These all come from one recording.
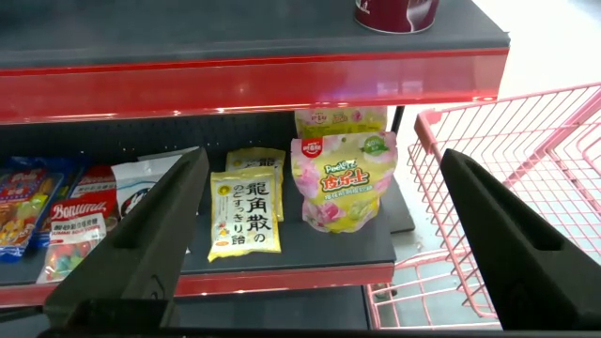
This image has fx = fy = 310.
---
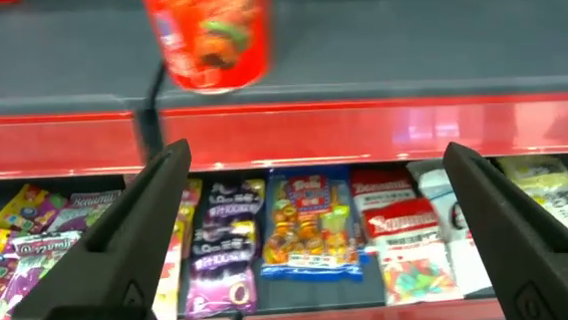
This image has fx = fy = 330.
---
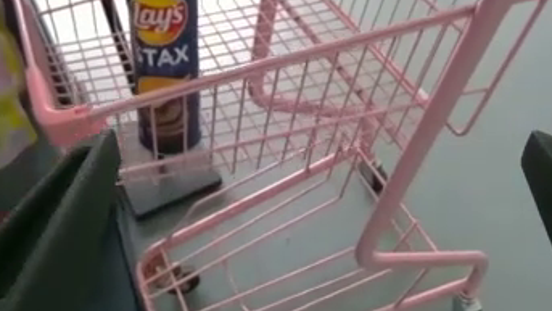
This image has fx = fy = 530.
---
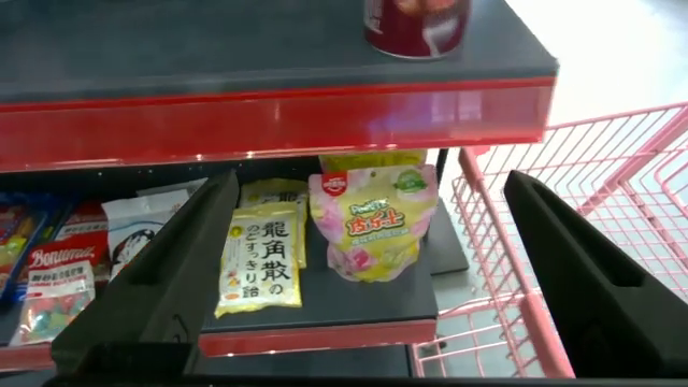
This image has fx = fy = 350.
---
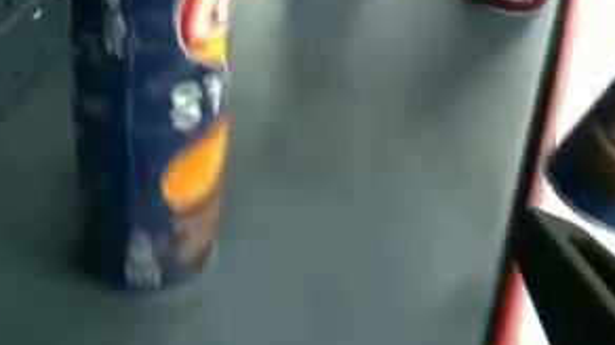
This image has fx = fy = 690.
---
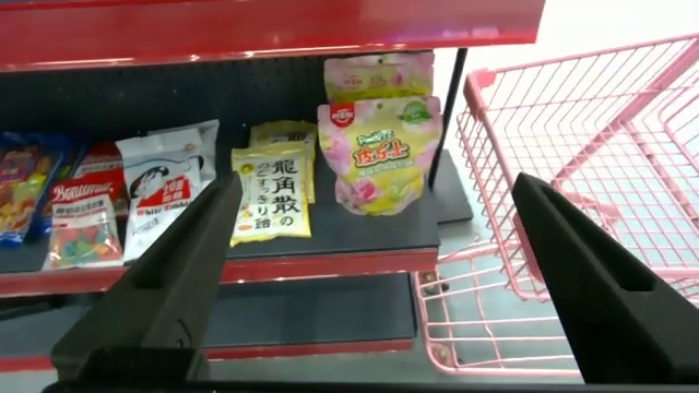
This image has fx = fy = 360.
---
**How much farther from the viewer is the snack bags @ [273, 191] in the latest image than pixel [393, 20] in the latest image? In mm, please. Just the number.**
374

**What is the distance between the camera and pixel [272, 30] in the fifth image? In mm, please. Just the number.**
492

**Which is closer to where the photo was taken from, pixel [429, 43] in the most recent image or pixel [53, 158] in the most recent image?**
pixel [429, 43] in the most recent image

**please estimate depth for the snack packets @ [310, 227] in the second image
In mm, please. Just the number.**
557

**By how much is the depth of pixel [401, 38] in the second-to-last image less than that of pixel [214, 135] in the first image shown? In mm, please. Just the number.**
180

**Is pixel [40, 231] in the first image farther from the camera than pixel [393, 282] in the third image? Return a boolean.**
false

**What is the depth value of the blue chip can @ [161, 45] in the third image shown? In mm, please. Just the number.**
437

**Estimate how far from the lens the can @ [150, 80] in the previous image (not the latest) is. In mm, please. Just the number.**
224

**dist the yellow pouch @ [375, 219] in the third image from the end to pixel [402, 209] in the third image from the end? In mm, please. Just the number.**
39

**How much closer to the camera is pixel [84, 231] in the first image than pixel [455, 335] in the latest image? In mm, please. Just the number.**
393

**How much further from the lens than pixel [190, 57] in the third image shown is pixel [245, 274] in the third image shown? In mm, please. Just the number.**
632

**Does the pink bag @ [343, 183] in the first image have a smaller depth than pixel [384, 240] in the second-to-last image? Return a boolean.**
false

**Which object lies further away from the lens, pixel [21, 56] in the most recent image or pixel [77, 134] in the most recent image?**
pixel [77, 134] in the most recent image

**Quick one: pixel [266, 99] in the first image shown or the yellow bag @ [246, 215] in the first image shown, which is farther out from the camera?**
yellow bag @ [246, 215] in the first image shown

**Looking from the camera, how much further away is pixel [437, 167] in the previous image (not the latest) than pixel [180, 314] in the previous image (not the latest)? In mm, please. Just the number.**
95

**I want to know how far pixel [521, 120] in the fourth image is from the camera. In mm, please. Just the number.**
212

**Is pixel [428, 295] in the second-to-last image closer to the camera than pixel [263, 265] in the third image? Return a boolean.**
true

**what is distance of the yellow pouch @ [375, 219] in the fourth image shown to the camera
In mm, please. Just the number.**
480

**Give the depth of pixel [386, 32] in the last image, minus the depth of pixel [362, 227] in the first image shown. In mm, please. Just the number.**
-362

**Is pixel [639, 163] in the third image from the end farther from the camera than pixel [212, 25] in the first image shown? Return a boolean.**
true

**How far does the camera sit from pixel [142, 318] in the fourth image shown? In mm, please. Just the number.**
68

